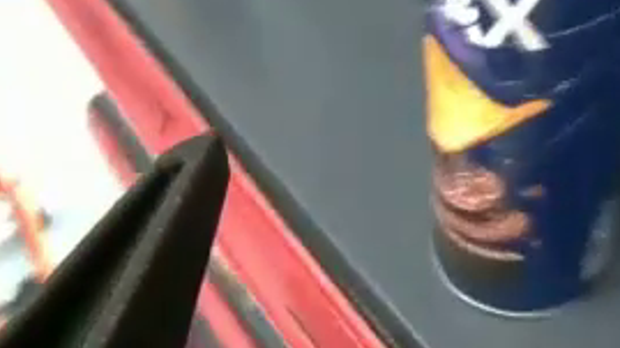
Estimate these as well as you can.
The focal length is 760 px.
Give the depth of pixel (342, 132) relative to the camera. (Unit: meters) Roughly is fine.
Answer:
0.33
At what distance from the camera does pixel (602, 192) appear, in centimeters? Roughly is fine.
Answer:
21
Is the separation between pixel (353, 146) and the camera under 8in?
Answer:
no
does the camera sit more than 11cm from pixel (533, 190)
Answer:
yes
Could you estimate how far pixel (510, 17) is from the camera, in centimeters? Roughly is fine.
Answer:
17
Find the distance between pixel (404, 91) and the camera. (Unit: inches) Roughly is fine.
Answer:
14
